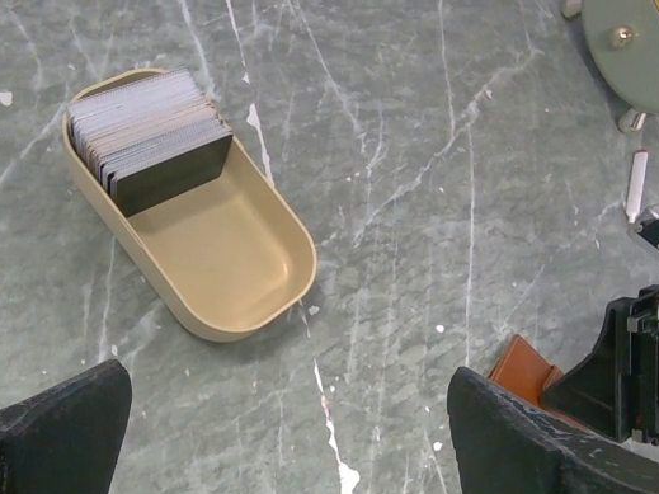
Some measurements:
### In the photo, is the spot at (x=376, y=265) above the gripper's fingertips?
Yep.

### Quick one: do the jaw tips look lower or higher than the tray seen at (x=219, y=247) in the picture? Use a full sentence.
In the picture, the jaw tips appear lower than the tray seen at (x=219, y=247).

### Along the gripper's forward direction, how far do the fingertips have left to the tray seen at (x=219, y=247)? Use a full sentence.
The forward distance from the fingertips along the approach axis to the tray seen at (x=219, y=247) is 20.2 cm.

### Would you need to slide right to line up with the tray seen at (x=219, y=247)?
Nope

